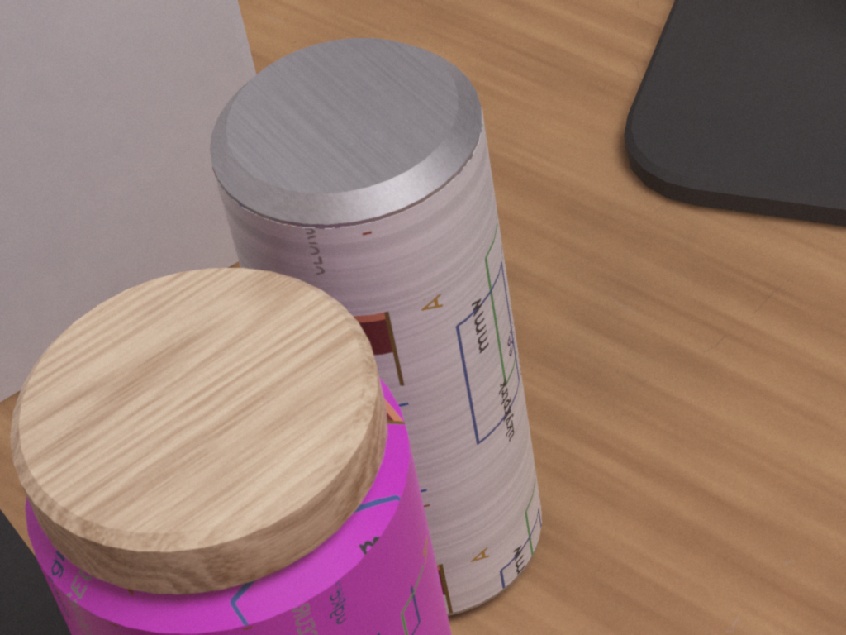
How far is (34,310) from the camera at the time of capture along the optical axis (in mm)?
512

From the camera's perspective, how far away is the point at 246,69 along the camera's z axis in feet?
1.69

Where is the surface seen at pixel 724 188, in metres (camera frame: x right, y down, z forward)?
(0.081, -0.035, 0.529)

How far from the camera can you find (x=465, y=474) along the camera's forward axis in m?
0.42

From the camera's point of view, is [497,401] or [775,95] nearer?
[497,401]

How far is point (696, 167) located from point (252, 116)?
0.19m

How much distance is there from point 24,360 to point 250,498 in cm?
23.2

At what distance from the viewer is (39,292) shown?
0.51 meters

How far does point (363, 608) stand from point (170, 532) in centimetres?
4.0

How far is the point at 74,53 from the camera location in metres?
0.47

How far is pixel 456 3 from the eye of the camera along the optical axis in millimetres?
615

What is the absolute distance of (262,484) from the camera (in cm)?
30.4

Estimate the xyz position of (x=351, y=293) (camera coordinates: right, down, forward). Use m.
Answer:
(-0.014, -0.005, 0.375)

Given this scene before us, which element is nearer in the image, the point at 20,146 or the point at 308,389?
the point at 308,389

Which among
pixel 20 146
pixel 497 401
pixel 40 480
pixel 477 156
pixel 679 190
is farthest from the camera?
pixel 679 190

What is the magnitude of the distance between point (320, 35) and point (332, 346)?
306mm

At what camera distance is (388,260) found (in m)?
0.37
